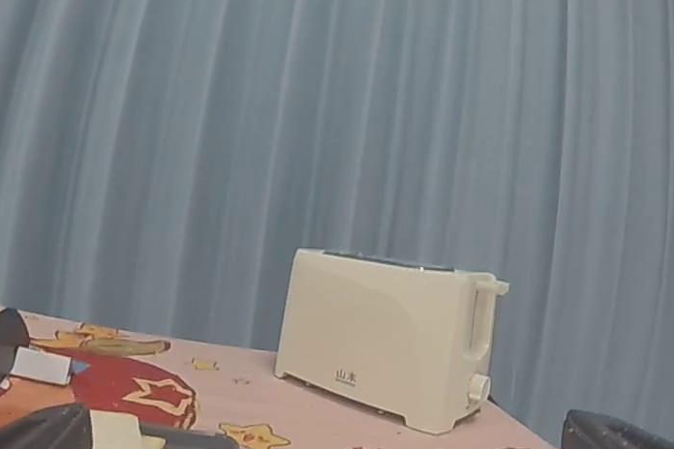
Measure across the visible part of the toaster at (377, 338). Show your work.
Real size ≈ 23.2 cm
Opposite edges: (283, 321), (489, 359)
Size in pixels = √((489 - 283)² + (359 - 321)²) = 209 px
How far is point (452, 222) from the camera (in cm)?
122.7
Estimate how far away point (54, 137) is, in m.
1.12
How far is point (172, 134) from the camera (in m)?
1.16
